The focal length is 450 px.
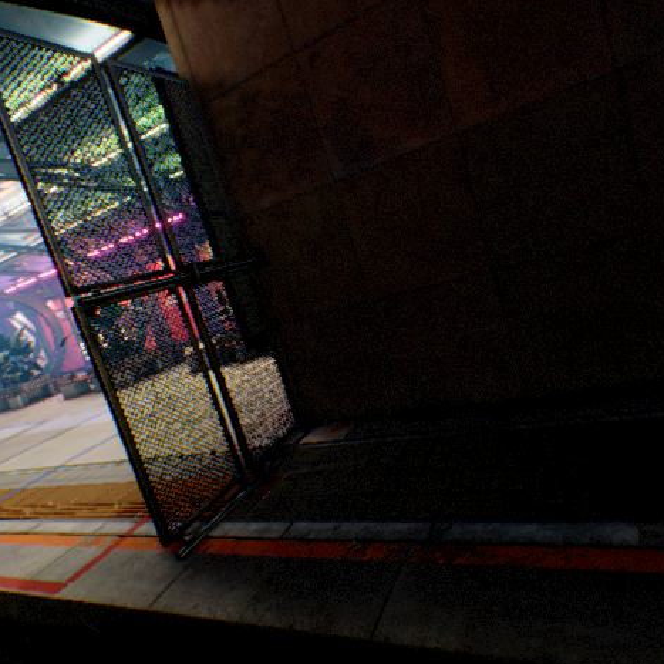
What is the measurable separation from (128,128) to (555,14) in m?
4.42

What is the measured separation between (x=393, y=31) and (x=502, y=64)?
1215mm

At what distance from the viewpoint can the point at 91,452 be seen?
29.6ft

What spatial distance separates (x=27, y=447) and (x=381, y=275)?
10.5 meters

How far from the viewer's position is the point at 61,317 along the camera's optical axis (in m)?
28.5

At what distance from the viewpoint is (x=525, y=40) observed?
13.3 ft

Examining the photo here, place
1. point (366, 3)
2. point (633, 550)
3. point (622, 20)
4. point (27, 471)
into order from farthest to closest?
point (27, 471) > point (366, 3) > point (622, 20) > point (633, 550)

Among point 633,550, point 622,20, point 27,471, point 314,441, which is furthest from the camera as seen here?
point 27,471

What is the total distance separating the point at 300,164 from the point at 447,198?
1.87 metres

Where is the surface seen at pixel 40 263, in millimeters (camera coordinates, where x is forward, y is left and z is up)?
(28260, 17293, 4218)

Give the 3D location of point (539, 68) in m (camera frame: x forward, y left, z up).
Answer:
(4.06, -1.98, 2.51)

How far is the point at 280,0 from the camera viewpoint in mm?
5017

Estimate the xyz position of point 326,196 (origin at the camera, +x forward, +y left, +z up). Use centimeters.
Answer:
(546, 5, 166)

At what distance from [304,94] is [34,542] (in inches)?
246

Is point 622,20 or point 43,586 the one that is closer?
point 622,20

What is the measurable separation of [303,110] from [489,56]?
2.15 m

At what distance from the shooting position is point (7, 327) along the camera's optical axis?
1250 inches

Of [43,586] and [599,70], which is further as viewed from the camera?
[43,586]

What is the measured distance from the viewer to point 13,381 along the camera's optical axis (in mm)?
21347

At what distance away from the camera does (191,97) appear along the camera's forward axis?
5792mm

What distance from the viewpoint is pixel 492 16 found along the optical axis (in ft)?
13.5

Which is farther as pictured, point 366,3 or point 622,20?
point 366,3

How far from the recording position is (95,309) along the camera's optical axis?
412 cm
